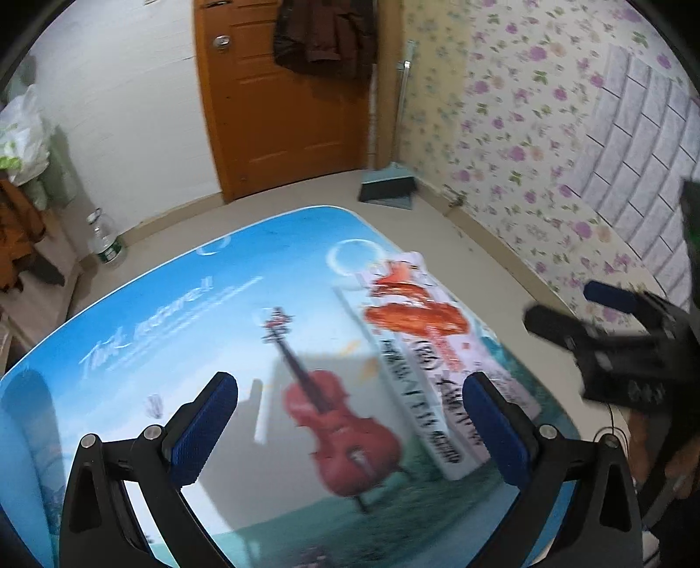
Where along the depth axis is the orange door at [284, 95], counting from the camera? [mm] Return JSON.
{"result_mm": 1058}
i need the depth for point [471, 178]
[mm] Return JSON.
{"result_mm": 1038}
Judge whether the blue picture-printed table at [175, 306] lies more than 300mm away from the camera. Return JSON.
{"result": false}
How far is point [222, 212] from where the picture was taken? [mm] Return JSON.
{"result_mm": 1284}
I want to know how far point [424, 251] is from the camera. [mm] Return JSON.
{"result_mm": 1083}
